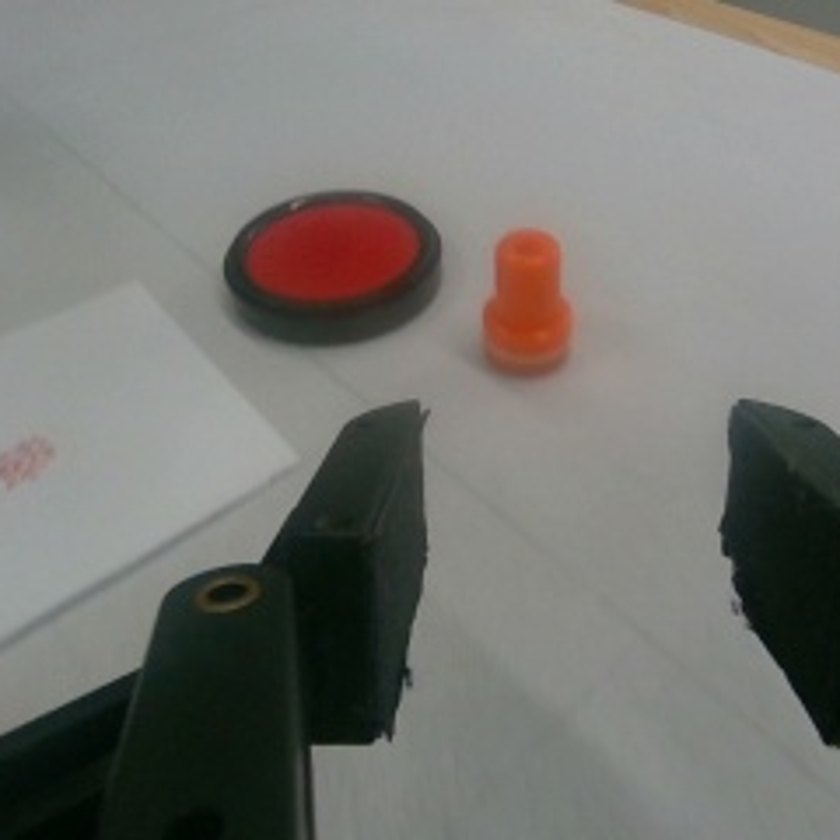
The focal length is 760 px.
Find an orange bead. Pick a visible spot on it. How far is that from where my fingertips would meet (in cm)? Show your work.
Where the fingertips would meet: at (569, 477), depth ≈ 11.2 cm
Orange bead: at (530, 313), depth ≈ 20.9 cm
Ahead = object depth - fingertip depth = 20.9 - 11.2 = 9.7 cm
Right of the fingertips ≈ -0.3 cm
Down from the fingertips ≈ -3.8 cm
Straight-line distance = √(ahead² + right² + down²) = √(9.7² + (-0.3)² + (-3.8)²) = 10.4 cm
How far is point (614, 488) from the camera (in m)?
0.192
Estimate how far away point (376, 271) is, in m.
0.235
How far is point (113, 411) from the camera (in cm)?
21.1
